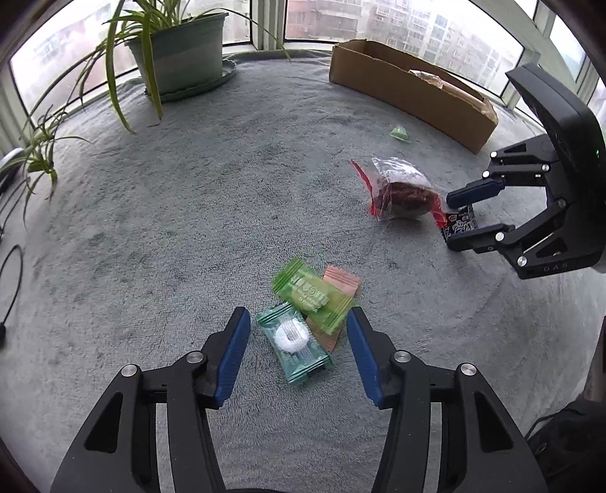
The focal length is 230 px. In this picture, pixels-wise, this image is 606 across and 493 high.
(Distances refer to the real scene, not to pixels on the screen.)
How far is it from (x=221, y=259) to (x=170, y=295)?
41 millimetres

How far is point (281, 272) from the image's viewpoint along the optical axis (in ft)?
0.468

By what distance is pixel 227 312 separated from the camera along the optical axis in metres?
0.131

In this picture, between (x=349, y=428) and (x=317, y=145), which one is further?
(x=317, y=145)

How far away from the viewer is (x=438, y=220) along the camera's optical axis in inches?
6.16

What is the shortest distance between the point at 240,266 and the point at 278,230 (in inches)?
1.42

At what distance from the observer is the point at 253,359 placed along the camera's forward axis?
11.9cm

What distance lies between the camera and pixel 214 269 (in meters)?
0.142

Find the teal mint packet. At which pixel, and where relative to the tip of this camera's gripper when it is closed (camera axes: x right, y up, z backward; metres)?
[294, 343], offset (-0.002, -0.014, 0.014)

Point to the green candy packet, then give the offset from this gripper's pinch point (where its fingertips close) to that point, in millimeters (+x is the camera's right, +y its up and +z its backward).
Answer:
(313, 294), offset (8, 11, 0)

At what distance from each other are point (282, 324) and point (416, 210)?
0.123 metres

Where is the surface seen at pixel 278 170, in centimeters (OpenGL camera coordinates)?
(-1.6, 6.7, -18.3)

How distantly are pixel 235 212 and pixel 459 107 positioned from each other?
30.1 centimetres

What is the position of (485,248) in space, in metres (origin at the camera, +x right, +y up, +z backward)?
(0.138, 0.003, -0.132)

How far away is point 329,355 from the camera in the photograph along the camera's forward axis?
12.4 centimetres

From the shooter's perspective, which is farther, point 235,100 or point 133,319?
point 235,100

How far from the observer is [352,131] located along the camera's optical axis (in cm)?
21.9

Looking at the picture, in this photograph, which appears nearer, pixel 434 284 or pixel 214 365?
pixel 214 365

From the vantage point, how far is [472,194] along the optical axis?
0.159 m
